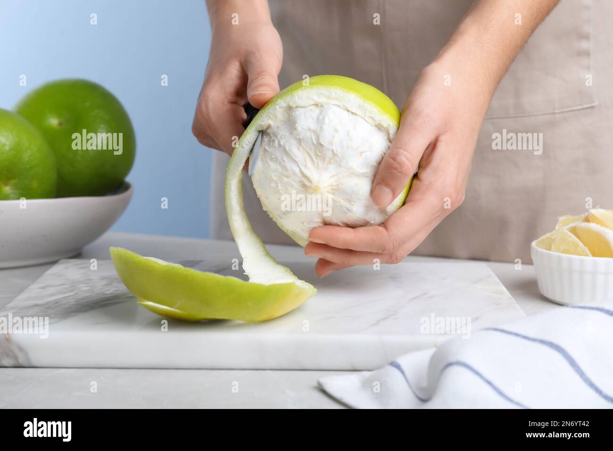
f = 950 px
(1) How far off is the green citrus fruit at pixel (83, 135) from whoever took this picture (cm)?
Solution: I'd say 96.0 cm.
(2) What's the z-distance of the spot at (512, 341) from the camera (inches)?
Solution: 24.8 in, roughly.
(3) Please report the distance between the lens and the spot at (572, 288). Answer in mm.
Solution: Looks like 776 mm.
